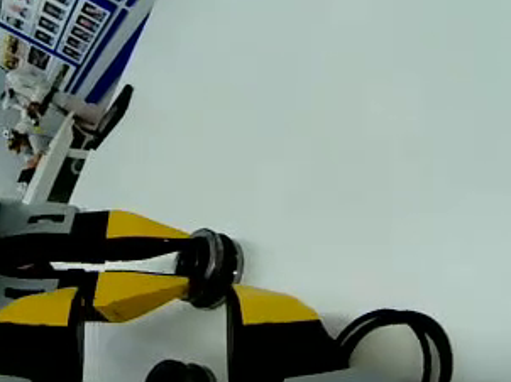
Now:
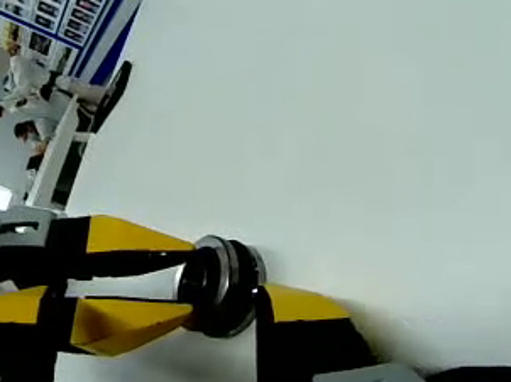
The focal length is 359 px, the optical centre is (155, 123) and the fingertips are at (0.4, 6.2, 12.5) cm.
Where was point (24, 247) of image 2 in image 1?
[51, 234]
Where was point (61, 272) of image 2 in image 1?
[84, 255]
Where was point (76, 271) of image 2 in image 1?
[97, 253]
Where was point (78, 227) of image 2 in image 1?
[99, 219]
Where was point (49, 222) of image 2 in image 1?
[74, 214]
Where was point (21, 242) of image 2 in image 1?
[48, 230]
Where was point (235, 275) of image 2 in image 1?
[220, 258]
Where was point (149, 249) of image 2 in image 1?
[155, 236]
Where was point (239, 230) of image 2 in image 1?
[228, 225]
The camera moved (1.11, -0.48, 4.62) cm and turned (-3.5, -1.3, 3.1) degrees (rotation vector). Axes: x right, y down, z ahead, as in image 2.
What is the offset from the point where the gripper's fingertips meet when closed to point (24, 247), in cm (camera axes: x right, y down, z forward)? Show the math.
Match in image 1: (51, 234)
Lens distortion: too large to triangulate
Depth by eye ≈ 15.3 cm
Right of the camera ≈ -6.1 cm
Down from the camera ≈ 5.9 cm
Offset = (right, down, depth) - fingertips = (-6.1, 5.9, 15.3) - (0.4, 6.2, 12.5) = (-6.5, -0.3, 2.8) cm
Between the fingers? no
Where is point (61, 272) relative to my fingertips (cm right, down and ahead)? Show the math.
Match in image 1: (84, 255)
Lens distortion: too large to triangulate
Depth by eye ≈ 16.0 cm
Right of the camera ≈ -4.6 cm
Down from the camera ≈ 7.3 cm
Offset = (right, down, depth) - fingertips = (-4.6, 7.3, 16.0) - (0.4, 6.2, 12.5) = (-5.0, 1.1, 3.5) cm
Between the fingers? no
